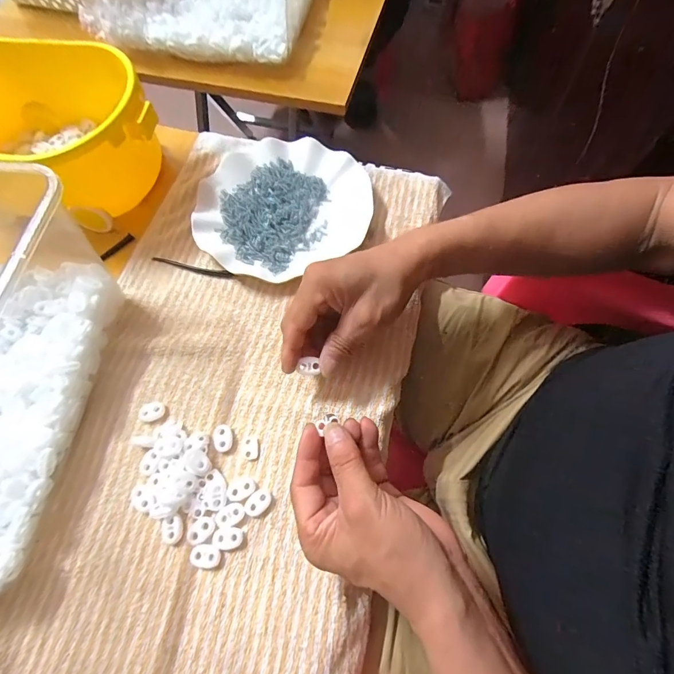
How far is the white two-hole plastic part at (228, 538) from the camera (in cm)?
29.5
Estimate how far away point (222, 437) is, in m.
0.326
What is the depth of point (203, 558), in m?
0.291
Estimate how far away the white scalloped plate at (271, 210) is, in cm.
41.8
